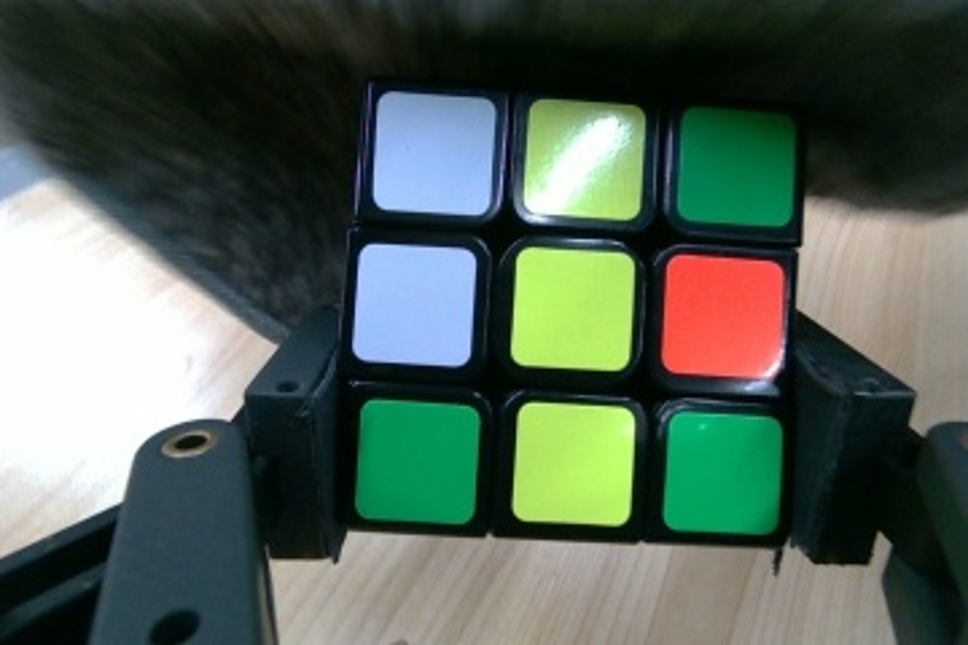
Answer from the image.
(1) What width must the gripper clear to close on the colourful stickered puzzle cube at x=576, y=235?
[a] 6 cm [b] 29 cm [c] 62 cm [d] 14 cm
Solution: [a] 6 cm
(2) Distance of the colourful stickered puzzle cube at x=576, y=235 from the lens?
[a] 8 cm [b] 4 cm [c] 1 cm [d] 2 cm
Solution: [a] 8 cm
